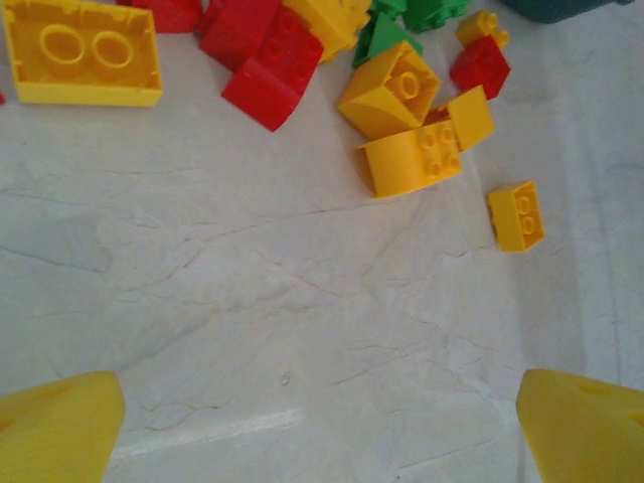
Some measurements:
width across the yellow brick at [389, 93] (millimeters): 48
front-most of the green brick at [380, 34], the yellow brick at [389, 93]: yellow brick
